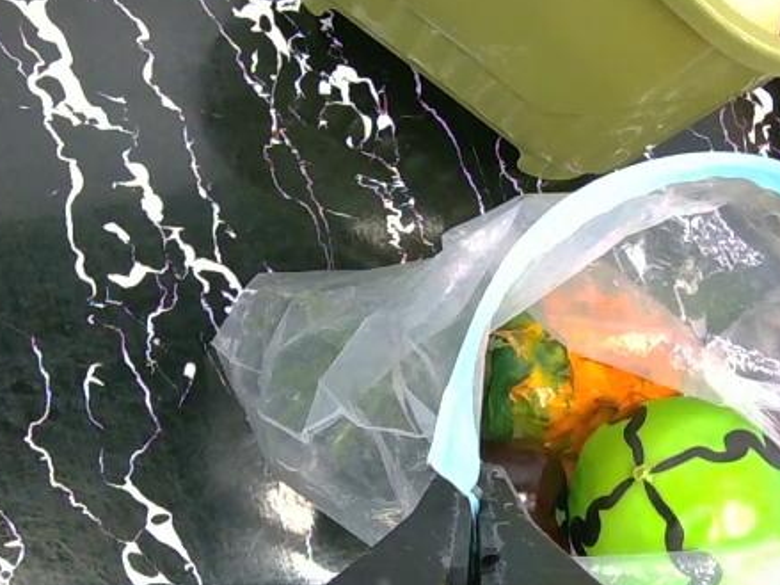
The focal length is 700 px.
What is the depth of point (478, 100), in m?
0.35
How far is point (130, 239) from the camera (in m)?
0.30
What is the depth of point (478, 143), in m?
0.39
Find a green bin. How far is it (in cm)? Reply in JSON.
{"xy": [588, 57], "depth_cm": 29.4}
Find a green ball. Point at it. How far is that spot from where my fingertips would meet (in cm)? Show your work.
Where the fingertips would meet: pixel (478, 482), depth: about 14.9 cm
Green ball: pixel (681, 475), depth: about 22.6 cm
Forward = object depth - fingertip depth = 22.6 - 14.9 = 7.7 cm
Right of the fingertips: about 6.5 cm
Down from the fingertips: about 0.8 cm
Total distance = sqrt(forward^2 + right^2 + down^2) = sqrt(7.7^2 + 6.5^2 + 0.8^2) = 10.1 cm
